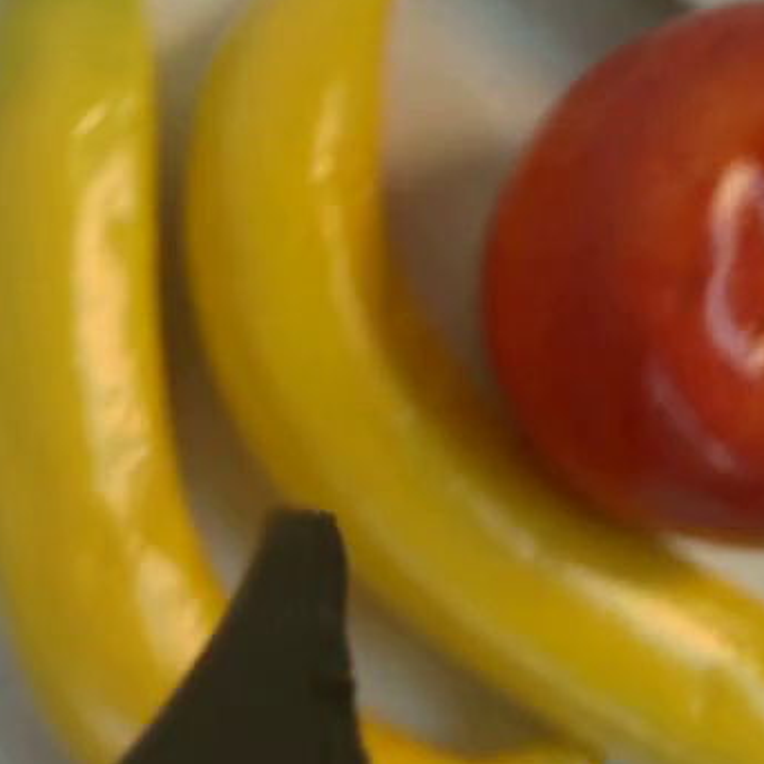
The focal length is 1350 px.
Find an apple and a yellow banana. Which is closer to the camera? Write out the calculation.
Apple: at (722, 278), depth: about 17.9 cm
Yellow banana: at (653, 660), depth: about 21.4 cm
Depths: 17.9 < 21.4
Answer: apple
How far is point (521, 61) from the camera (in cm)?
25.8
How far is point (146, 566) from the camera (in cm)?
21.6
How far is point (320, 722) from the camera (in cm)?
7.6
